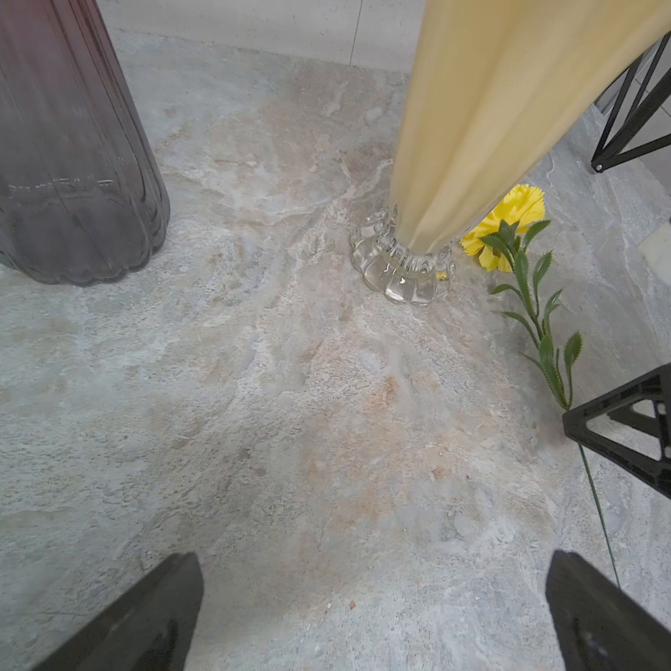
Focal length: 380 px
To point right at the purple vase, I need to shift 0.140 meters to the left and 0.110 meters up.
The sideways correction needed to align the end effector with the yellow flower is 0.125 meters to the right.
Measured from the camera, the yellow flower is 0.330 meters away.
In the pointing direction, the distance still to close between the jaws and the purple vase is 0.108 meters.
